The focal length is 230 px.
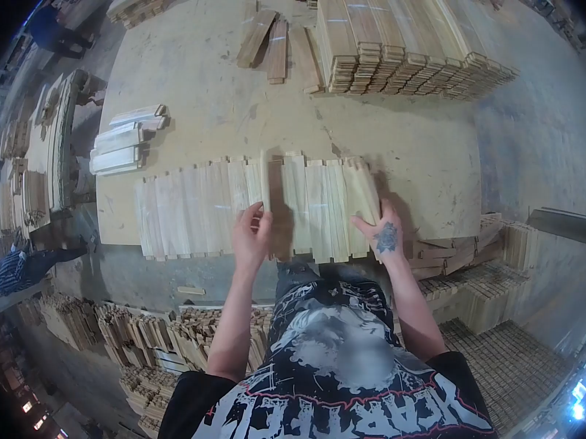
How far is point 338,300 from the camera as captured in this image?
1.581 ft

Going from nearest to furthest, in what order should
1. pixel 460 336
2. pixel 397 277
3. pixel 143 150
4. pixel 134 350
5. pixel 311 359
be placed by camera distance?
pixel 311 359 < pixel 397 277 < pixel 143 150 < pixel 460 336 < pixel 134 350

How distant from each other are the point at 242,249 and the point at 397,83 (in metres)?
0.506

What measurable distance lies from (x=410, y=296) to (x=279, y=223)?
331 millimetres

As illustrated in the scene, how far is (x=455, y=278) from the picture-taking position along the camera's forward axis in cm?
113.7

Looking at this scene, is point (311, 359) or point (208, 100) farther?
point (208, 100)

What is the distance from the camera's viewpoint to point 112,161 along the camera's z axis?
0.514 meters

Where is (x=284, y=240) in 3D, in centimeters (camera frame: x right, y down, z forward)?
(-2.0, 5.0, 52.9)

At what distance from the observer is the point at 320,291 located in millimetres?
525

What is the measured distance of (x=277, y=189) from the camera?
1.706 ft

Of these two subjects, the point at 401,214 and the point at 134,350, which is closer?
the point at 401,214

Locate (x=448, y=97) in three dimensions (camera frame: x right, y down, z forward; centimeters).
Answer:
(42.5, -34.4, 44.4)

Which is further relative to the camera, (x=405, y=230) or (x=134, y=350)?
(x=134, y=350)

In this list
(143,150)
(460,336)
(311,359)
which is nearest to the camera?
(311,359)

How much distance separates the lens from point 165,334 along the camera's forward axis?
4.564 ft

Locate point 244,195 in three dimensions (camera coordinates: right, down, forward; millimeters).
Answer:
(-115, -58, 526)

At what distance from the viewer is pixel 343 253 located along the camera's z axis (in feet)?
1.718

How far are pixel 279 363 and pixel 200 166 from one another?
0.476 metres

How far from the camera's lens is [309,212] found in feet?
1.697

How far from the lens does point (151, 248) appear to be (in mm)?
560

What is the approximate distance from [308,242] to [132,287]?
180.9 cm

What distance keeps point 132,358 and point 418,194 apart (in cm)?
238.9

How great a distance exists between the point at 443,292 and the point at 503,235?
61.7 centimetres
